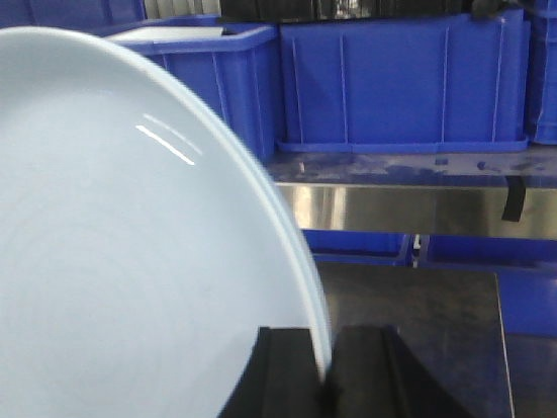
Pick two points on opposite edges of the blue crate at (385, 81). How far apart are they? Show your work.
True size ≈ 32.8 cm
Edges: (284, 83), (525, 80)
Apparent size = √((525 − 284)² + (83 − 80)²) = 241 px
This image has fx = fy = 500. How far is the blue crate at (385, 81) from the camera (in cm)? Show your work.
Depth = focal length × true size ÷ apparent size = 500 × 32.8 ÷ 241 = 68.0 cm
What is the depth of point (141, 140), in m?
0.159
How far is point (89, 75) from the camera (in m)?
0.152
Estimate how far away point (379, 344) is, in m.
0.107
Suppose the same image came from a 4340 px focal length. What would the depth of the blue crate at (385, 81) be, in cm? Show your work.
Depth = focal length × true size ÷ apparent size = 4340 × 32.8 ÷ 241 = 590.7 cm
